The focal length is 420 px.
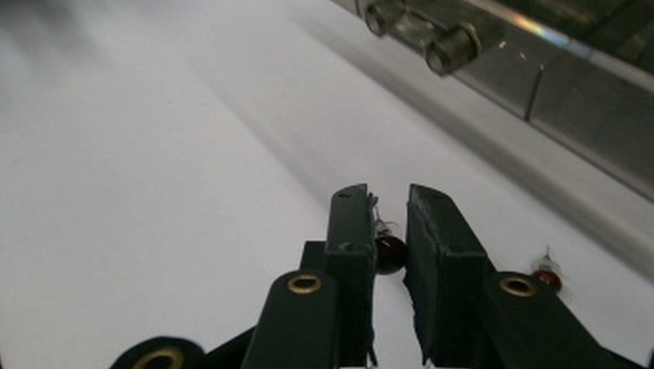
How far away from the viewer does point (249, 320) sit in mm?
165

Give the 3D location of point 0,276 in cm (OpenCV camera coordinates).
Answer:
(-15.1, 4.3, 19.9)

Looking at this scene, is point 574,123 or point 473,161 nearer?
point 574,123

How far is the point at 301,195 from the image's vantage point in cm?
19.4

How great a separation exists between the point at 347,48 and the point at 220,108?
0.267 ft

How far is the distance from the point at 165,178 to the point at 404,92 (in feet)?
0.430

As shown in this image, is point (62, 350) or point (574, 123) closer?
point (574, 123)

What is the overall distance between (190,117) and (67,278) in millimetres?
100

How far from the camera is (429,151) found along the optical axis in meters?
0.195

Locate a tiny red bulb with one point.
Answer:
[389,251]

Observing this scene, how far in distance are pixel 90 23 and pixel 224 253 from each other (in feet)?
0.773

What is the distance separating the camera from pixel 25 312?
18.5cm

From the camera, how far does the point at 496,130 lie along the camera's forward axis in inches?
7.65

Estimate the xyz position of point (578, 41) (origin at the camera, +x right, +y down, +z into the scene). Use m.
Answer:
(0.052, -0.030, 0.084)

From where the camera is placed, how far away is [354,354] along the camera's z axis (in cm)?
7.6

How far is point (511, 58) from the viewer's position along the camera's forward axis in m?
0.100

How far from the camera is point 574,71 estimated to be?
3.47 inches

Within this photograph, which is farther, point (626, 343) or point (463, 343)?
point (626, 343)
